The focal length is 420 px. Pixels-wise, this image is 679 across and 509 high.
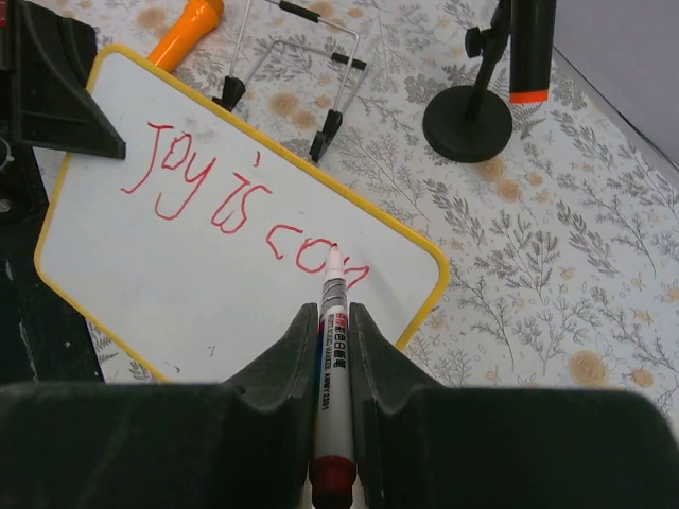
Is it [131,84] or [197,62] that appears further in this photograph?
[197,62]

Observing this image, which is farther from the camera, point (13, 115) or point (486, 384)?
point (486, 384)

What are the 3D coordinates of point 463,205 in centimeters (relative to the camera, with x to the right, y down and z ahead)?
(15.1, -6.6, 51.2)

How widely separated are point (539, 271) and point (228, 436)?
0.500m

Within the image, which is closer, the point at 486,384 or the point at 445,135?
the point at 486,384

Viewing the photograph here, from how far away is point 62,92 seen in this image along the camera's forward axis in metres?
0.302

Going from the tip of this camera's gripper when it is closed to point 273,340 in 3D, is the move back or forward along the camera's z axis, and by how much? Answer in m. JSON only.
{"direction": "forward", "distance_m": 0.142}

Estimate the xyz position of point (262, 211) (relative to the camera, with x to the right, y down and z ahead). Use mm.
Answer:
(-52, -32, 278)

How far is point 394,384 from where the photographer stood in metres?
0.079

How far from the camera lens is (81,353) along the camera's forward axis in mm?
472

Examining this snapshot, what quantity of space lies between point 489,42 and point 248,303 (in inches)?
13.71

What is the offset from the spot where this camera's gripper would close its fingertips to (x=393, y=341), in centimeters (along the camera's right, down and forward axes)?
(3.5, 3.3, 11.2)

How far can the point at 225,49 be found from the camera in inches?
24.24

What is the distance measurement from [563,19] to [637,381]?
1.604 feet

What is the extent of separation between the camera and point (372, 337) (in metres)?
0.110

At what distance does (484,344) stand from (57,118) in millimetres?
442

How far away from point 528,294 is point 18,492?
0.501 metres

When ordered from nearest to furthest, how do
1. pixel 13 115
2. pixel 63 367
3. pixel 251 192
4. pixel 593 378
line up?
pixel 251 192, pixel 13 115, pixel 593 378, pixel 63 367

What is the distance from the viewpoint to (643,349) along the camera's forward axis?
0.444 m

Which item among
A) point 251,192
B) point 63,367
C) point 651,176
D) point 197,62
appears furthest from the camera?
point 197,62

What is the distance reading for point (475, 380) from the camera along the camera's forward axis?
1.448 feet

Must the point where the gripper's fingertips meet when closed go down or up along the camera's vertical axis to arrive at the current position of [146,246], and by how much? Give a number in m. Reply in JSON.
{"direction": "up", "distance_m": 0.029}

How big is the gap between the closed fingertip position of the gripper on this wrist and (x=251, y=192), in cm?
15.5

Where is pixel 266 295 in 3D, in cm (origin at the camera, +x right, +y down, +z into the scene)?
(-5.0, 2.5, 28.7)

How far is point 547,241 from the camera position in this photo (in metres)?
0.491

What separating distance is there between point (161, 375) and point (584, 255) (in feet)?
1.523

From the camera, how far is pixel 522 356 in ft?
1.467
